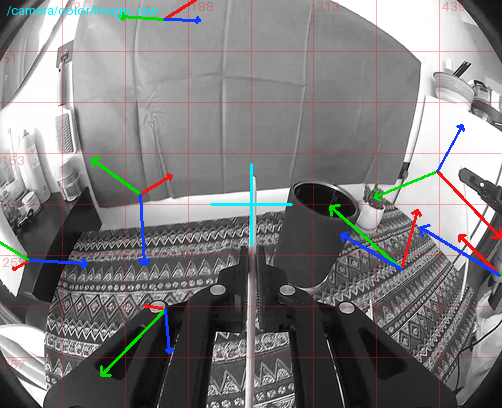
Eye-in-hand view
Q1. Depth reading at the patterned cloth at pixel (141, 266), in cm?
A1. 31.2 centimetres

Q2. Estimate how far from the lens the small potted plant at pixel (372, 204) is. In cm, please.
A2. 42.5 centimetres

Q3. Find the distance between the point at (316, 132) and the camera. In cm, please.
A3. 49.4 centimetres

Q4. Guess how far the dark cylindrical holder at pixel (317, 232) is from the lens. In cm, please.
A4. 23.2 centimetres

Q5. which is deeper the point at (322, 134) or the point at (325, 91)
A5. the point at (322, 134)

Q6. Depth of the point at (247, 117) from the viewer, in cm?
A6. 42.7 centimetres

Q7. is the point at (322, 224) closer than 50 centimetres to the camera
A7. yep

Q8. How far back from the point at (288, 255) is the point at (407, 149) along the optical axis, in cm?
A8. 35.6 centimetres

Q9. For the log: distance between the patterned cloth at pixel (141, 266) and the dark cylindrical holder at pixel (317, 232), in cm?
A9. 31.2 centimetres

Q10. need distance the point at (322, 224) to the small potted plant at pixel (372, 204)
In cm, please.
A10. 30.6 centimetres

